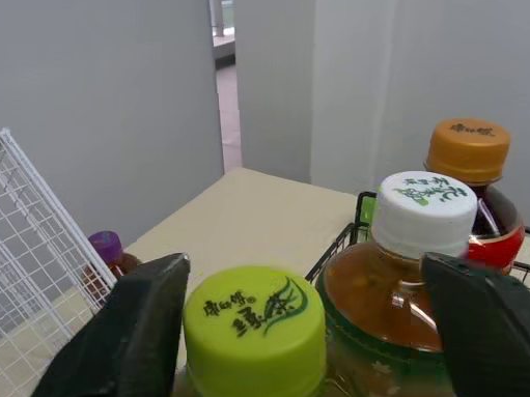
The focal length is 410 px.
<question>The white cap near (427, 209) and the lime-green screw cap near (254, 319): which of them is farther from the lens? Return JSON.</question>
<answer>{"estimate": "white cap"}</answer>
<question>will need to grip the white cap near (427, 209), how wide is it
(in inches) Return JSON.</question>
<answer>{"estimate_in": 1.0}</answer>
